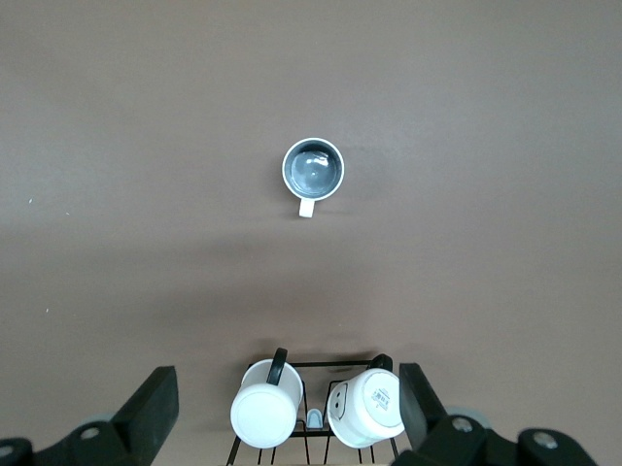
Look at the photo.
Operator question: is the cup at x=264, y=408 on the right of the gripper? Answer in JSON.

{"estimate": false}

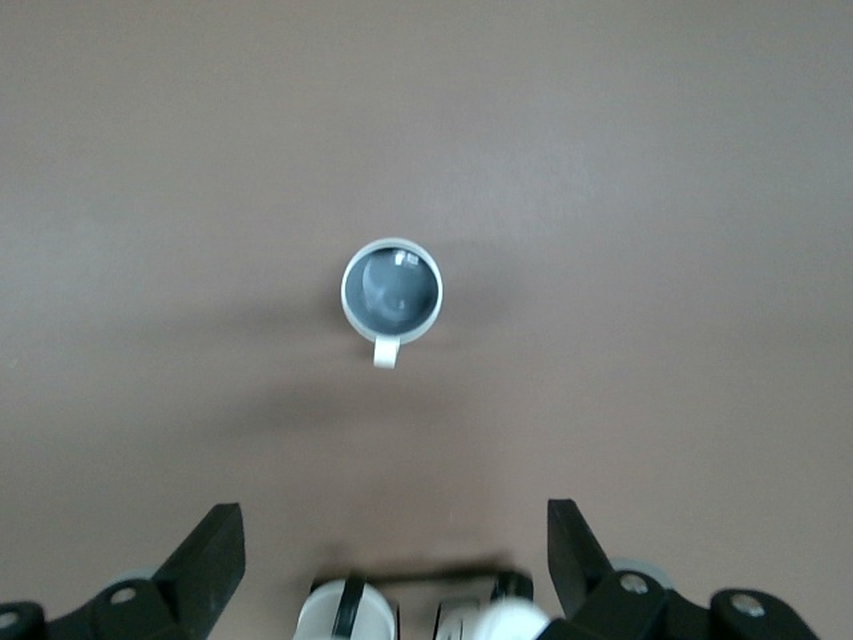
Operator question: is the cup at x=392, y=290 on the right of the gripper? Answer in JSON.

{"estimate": false}

